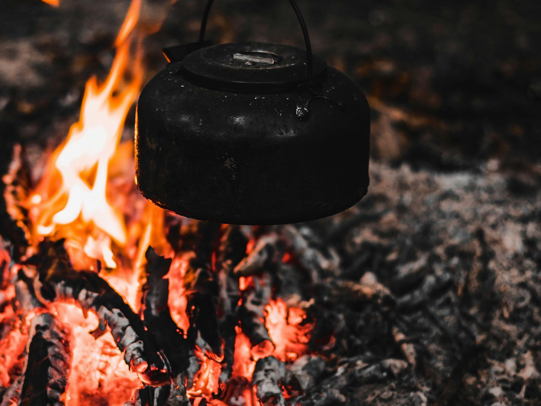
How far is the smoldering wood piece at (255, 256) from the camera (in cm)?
342.8
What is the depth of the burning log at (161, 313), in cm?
304.9
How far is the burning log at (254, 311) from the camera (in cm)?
321.1
